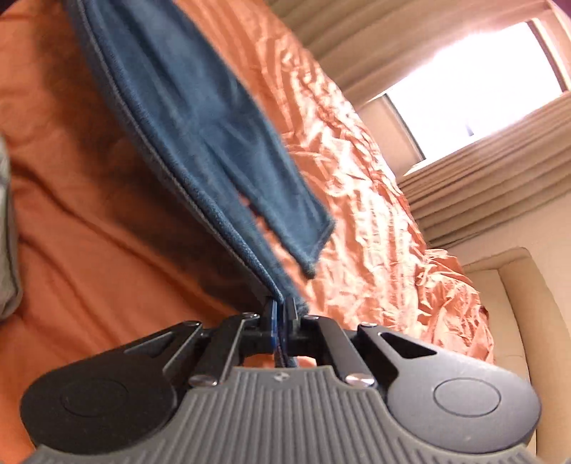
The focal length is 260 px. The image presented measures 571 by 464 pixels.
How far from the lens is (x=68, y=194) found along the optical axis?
15.5 cm

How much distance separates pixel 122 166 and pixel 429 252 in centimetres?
125.6

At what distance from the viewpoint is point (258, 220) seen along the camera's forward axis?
340mm

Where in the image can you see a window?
(475, 82)

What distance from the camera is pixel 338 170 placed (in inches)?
23.72

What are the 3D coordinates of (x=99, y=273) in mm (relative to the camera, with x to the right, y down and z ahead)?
(-130, 23, 161)

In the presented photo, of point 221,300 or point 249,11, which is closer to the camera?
point 221,300

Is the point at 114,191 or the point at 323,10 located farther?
the point at 323,10

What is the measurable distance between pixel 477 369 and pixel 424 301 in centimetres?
80.0

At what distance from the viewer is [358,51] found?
1346mm

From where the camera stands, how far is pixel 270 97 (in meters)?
0.502

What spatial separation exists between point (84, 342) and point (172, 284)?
0.089m

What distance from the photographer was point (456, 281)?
856 millimetres

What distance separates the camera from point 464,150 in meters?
1.357

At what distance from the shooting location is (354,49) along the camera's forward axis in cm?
134.6

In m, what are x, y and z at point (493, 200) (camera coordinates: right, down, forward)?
(1.468, -0.285, 1.436)

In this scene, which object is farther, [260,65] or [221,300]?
[260,65]

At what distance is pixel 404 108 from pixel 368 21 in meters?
0.687
